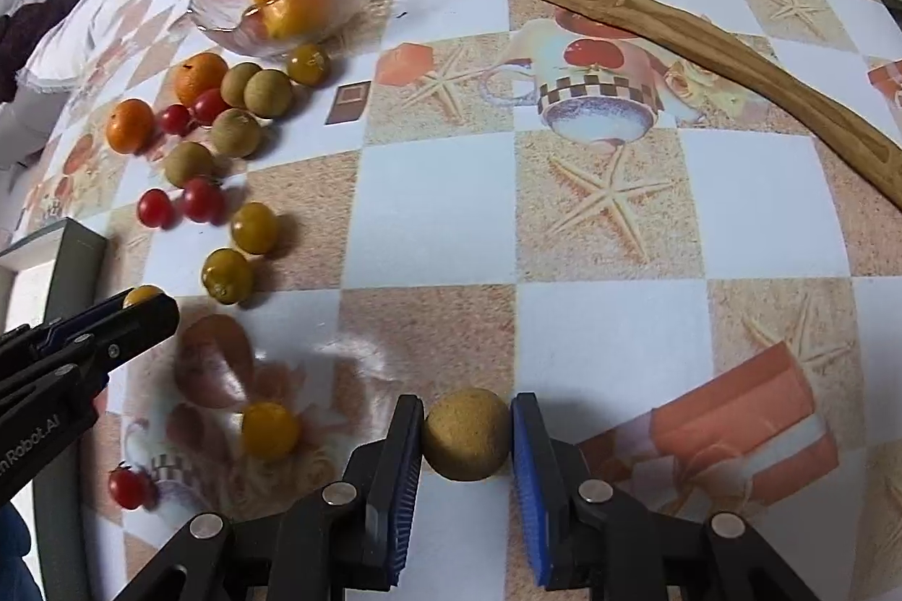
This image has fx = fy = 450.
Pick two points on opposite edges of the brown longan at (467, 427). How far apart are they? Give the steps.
Actual size ≈ 2.5 cm
Endpoints: (467, 387), (467, 482)
Apparent size = 482 − 387 = 95 px
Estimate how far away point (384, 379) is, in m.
0.15
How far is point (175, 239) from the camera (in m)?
0.20
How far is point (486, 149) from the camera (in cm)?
16.8
